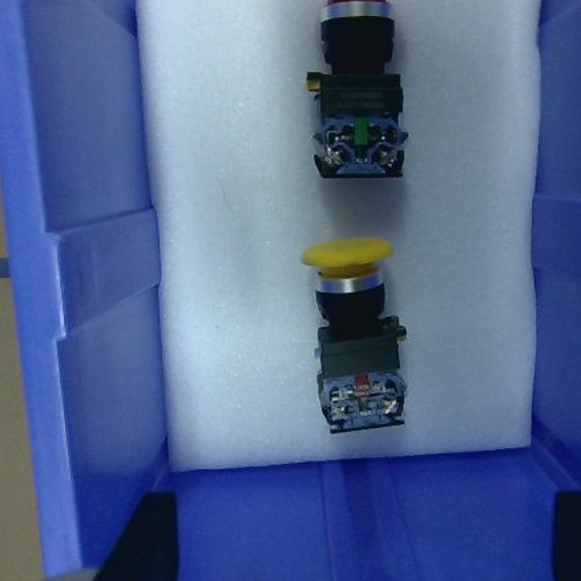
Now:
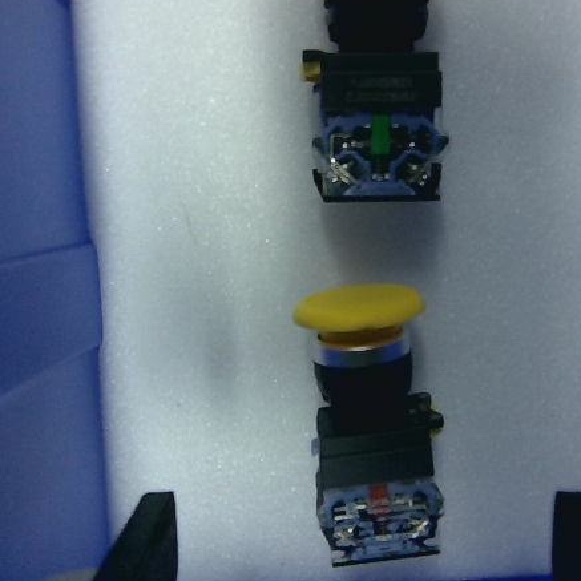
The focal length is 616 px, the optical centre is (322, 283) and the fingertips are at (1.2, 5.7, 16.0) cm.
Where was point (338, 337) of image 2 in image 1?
[332, 271]
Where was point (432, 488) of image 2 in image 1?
[398, 378]
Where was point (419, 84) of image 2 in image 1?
[387, 96]
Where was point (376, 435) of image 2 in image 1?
[360, 341]
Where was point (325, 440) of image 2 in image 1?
[324, 345]
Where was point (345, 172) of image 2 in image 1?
[337, 157]
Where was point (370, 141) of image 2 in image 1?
[354, 135]
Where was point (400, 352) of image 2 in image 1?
[376, 283]
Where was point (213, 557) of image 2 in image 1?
[242, 438]
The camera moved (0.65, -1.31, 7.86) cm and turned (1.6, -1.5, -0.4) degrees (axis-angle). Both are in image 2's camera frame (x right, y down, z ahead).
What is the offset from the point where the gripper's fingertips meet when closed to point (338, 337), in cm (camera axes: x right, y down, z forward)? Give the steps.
Match in image 1: (332, 271)
Lens distortion: small
Corrected for the turn = (332, 271) rotated by (-1.6, 1.5, 0.4) degrees = (348, 288)
Disparity in y = 288 - 337 = -49 px
Pixels from centre = 288 - 283 = 5 px
Depth = (focal length × move down - pixels from centre × move ahead) / disparity = (616 × (-1.31) - 5 × 7.86) / (-49) = (-806.96 - 39.3) / (-49) = -846.26 / (-49) = 17.3 cm
Right of the camera = (x - centre x) × depth / focal length = (338 - 322) × 17.3 / 616 = 0.4 cm
Down from the camera = (y - centre y) × depth / focal length = (337 - 283) × 17.3 / 616 = 1.5 cm
Offset = (right, down, depth) - fingertips = (0.4, 1.5, 17.3) - (1.2, 5.7, 16.0) = (-0.8, -4.2, 1.3) cm
Is that point where the fingertips would close? no
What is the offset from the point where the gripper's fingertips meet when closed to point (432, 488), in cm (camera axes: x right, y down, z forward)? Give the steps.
Match in image 1: (398, 378)
Lens distortion: small
Corrected for the turn = (398, 378) rotated by (-1.6, 1.5, 0.4) degrees = (414, 397)
Disparity in y = 397 - 488 = -91 px
Pixels from centre = 397 - 283 = 114 px
Depth = (focal length × move down - pixels from centre × move ahead) / disparity = (616 × (-1.31) - 114 × 7.86) / (-91) = (-806.96 - 896.04) / (-91) = -1703 / (-91) = 18.7 cm
Right of the camera = (x - centre x) × depth / focal length = (432 - 322) × 18.7 / 616 = 3.3 cm
Down from the camera = (y - centre y) × depth / focal length = (488 - 283) × 18.7 / 616 = 6.2 cm
Offset = (right, down, depth) - fingertips = (3.3, 6.2, 18.7) - (1.2, 5.7, 16.0) = (2.1, 0.5, 2.7) cm
Is that point where the fingertips would close? no
